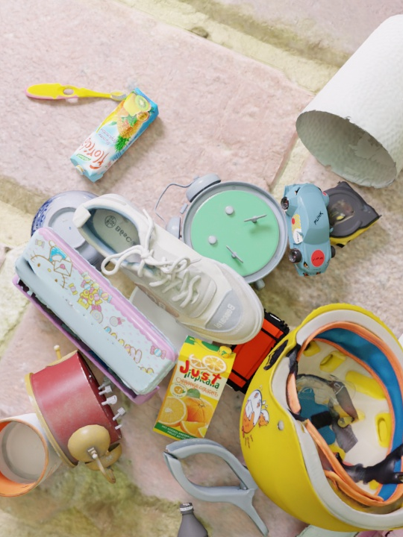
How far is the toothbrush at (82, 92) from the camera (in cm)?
87.7
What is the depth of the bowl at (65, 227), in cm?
83.8
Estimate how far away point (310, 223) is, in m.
0.77
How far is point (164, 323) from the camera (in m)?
0.80
